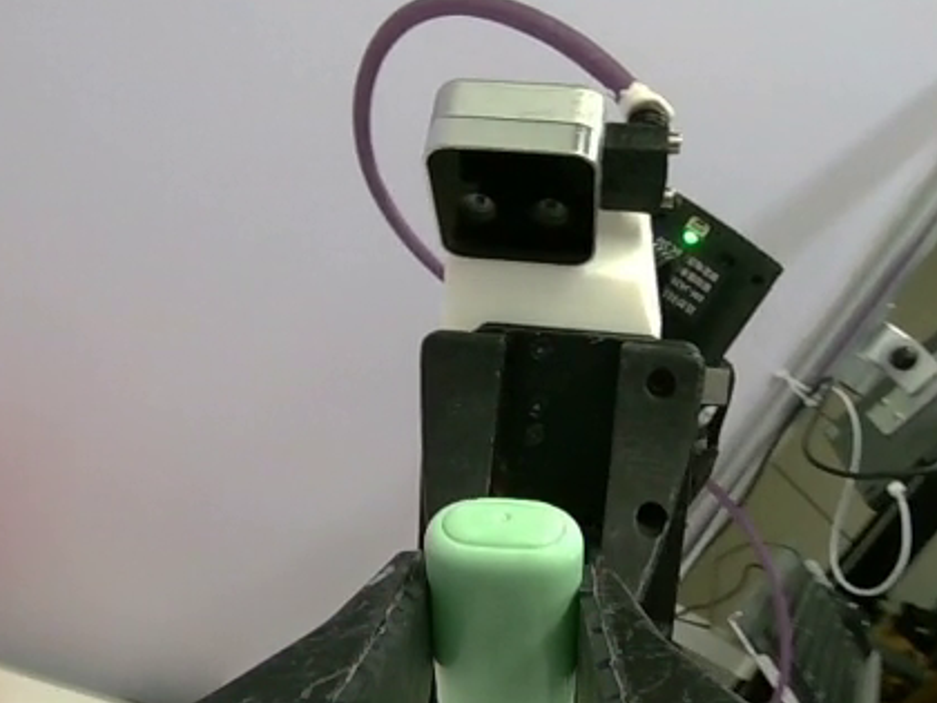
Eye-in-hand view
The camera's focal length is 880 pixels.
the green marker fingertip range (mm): 28
